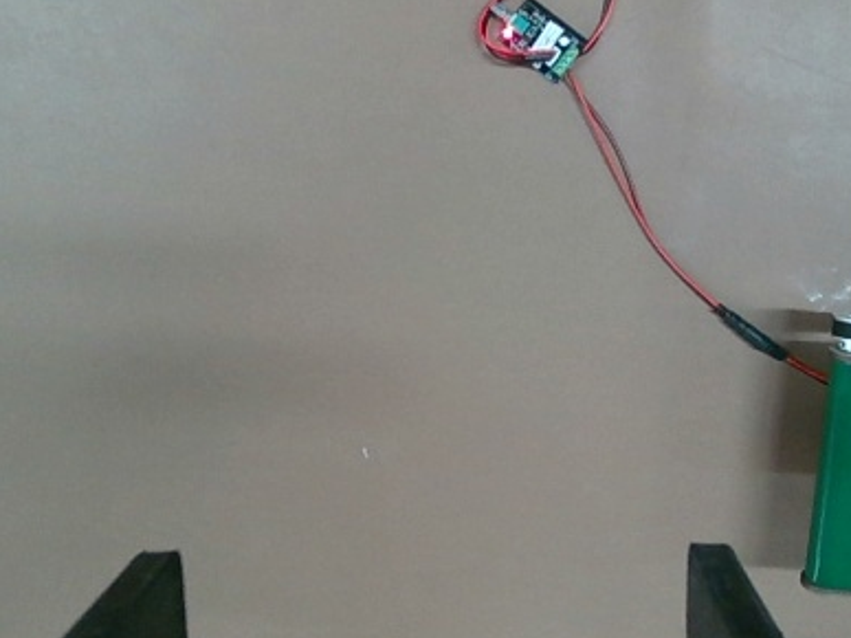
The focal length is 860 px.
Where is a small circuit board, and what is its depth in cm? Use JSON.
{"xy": [535, 31], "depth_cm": 55.3}
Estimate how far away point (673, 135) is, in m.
0.574
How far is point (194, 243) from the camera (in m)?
0.580
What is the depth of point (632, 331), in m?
0.590
